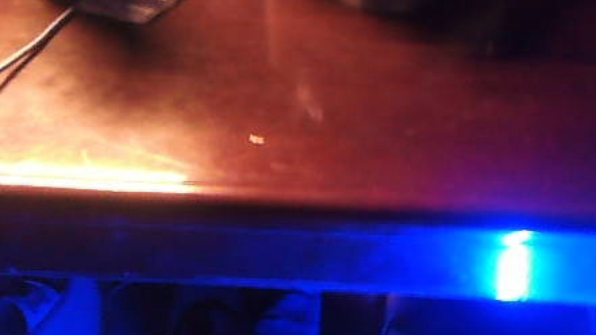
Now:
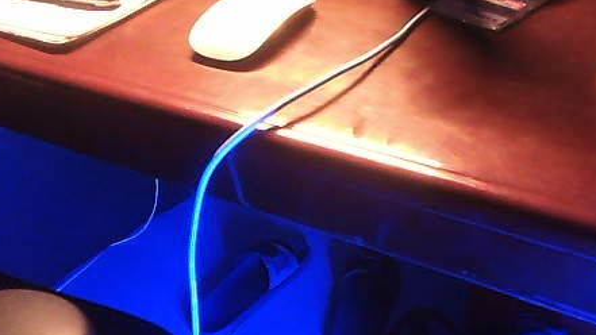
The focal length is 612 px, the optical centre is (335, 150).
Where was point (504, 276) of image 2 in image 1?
[159, 267]
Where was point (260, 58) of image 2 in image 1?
out of view
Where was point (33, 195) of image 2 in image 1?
out of view
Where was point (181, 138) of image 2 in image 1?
out of view
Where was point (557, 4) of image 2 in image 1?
out of view
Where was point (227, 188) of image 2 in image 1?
out of view
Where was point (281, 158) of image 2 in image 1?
out of view
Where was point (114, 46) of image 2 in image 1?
out of view
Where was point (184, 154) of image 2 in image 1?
out of view
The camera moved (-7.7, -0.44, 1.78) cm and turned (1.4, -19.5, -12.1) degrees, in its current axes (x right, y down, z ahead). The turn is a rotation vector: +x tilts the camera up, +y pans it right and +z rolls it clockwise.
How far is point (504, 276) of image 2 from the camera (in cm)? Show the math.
Same point in image 1: (159, 267)
Lens distortion: small
Corrected for the turn = (159, 267) rotated by (-1.4, 19.5, 12.1) degrees = (349, 261)
Parallax in x = 349 - 504 = -155 px
Pixels from centre = 349 - 335 = 14 px
Depth = (focal length * move right - pixels from centre * move ahead) / parallax = (612 * (-7.7) - 14 * 1.78) / (-155) = (-4712.4 - 24.92) / (-155) = -4737.32 / (-155) = 30.6 cm
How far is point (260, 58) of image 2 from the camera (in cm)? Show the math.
Same point in image 1: out of view, so can't triangulate
Estimated depth ~ 41.7 cm
